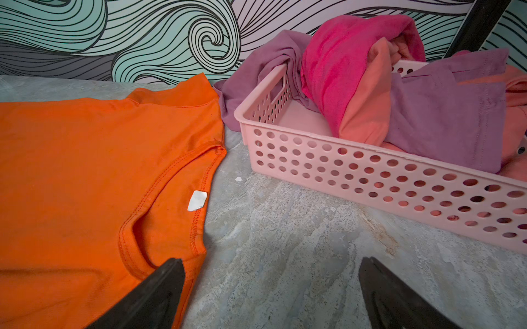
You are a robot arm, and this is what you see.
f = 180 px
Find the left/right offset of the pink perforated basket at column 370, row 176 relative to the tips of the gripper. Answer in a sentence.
The off-center distance of the pink perforated basket at column 370, row 176 from the gripper centerline is 9.8cm right.
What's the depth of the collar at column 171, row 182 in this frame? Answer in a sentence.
The collar at column 171, row 182 has a depth from the camera of 23.2cm.
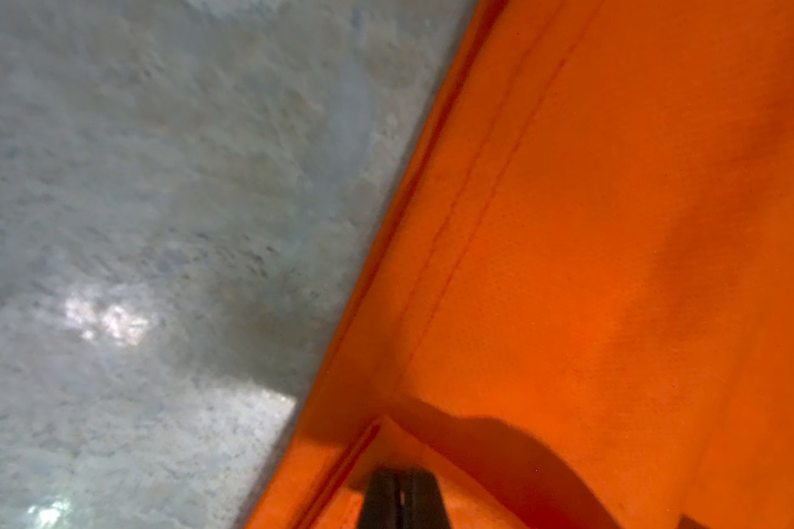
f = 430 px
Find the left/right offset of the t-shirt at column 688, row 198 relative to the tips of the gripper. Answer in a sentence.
The off-center distance of the t-shirt at column 688, row 198 from the gripper centerline is 6.5cm right.
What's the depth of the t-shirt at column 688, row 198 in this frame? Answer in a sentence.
The t-shirt at column 688, row 198 has a depth from the camera of 9.6cm.
